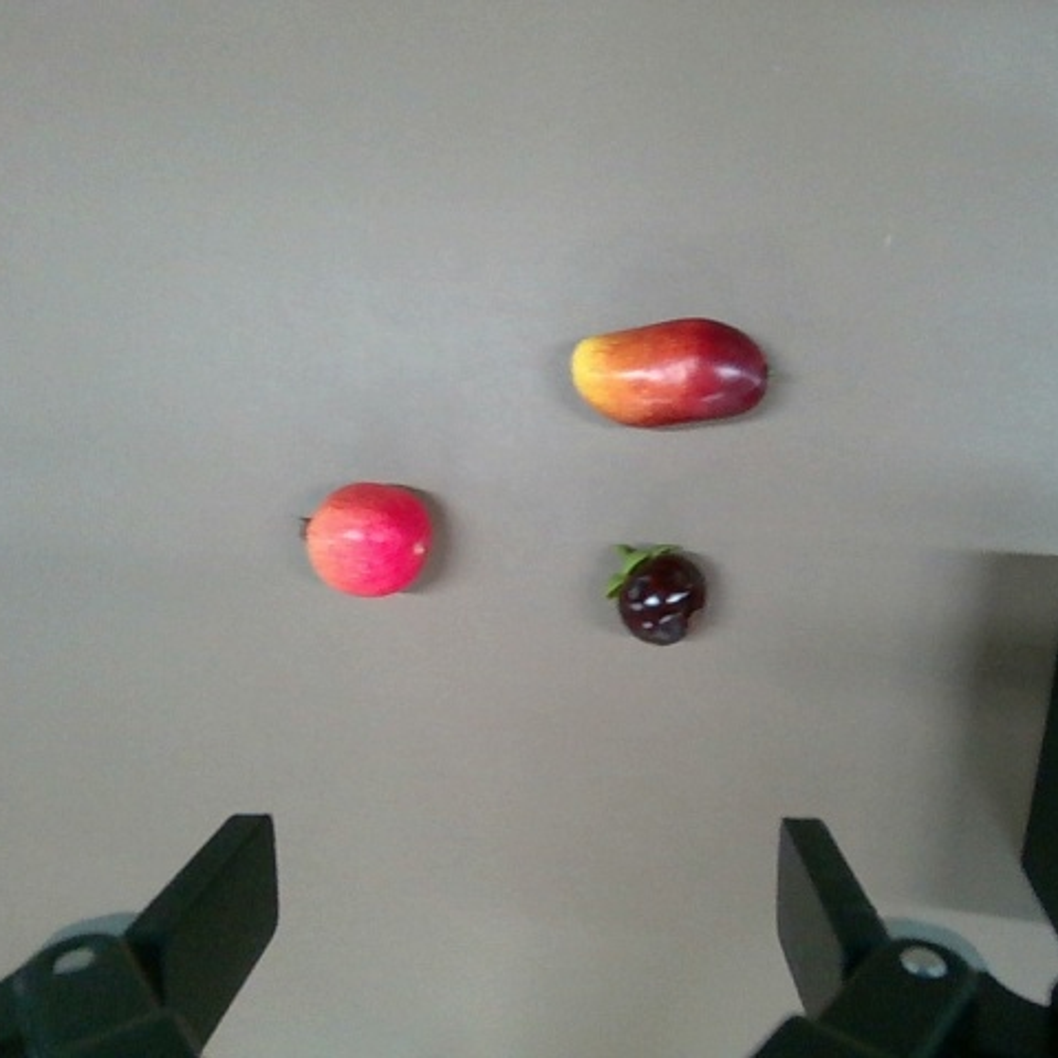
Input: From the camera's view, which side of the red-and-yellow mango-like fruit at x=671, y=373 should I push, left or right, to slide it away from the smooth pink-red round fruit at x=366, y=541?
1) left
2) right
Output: 1
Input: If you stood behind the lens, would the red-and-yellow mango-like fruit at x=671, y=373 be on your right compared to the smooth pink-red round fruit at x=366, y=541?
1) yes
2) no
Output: 1
